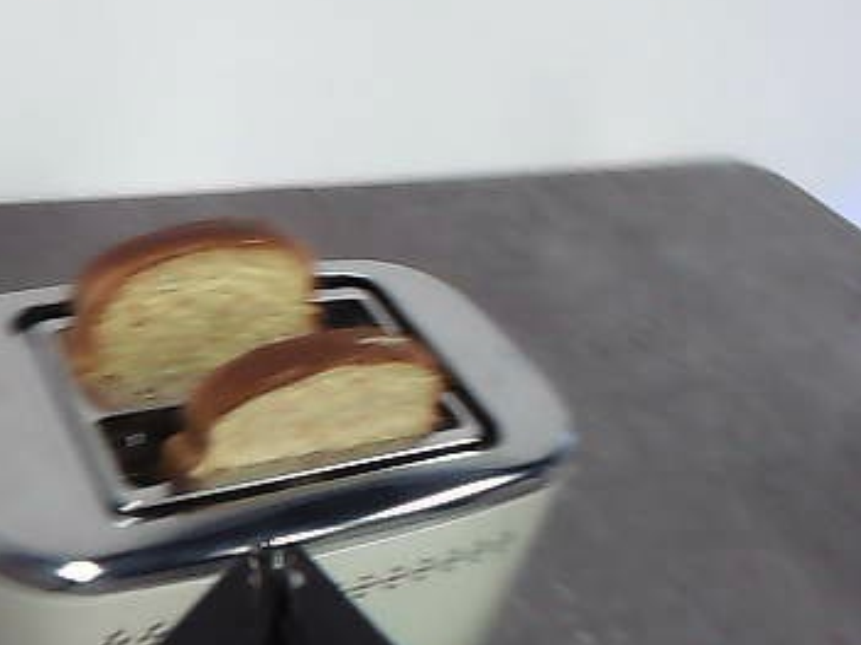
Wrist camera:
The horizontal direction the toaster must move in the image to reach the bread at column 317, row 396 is right.
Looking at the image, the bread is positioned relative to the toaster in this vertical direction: up.
